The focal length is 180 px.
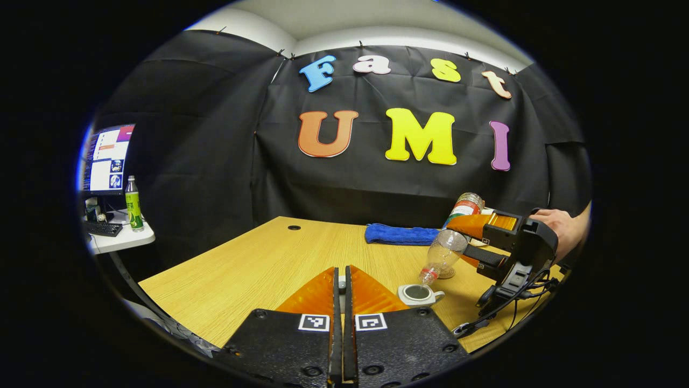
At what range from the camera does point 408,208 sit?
742mm

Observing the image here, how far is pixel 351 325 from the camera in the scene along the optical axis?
0.210ft

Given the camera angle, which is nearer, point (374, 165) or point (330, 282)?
point (330, 282)

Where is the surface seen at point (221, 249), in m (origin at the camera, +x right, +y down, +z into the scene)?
(-0.339, 0.160, 0.372)

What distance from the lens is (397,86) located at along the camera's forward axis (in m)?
0.708

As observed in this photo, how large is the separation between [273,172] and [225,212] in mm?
347

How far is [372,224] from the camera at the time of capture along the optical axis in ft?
2.373

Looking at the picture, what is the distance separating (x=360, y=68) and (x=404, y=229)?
103.9 centimetres

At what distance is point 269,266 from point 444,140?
88.4 centimetres

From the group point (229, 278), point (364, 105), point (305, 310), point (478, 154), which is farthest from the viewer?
point (364, 105)

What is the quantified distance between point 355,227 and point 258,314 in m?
0.708

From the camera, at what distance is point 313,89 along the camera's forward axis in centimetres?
81.1

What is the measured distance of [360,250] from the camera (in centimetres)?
51.0

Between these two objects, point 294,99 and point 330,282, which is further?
point 294,99

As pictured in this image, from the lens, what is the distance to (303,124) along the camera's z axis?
816mm

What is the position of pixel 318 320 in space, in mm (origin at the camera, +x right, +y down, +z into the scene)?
(-12, 66, 62)

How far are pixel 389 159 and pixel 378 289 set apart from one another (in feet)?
2.385

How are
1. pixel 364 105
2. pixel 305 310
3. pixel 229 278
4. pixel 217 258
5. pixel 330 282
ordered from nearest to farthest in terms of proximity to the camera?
1. pixel 305 310
2. pixel 330 282
3. pixel 229 278
4. pixel 217 258
5. pixel 364 105

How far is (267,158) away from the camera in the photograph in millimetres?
850

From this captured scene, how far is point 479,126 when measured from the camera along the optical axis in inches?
23.74

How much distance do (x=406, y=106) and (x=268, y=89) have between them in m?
0.824

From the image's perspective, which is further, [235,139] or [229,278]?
[235,139]

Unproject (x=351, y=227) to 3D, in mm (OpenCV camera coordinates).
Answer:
(36, 147, 752)
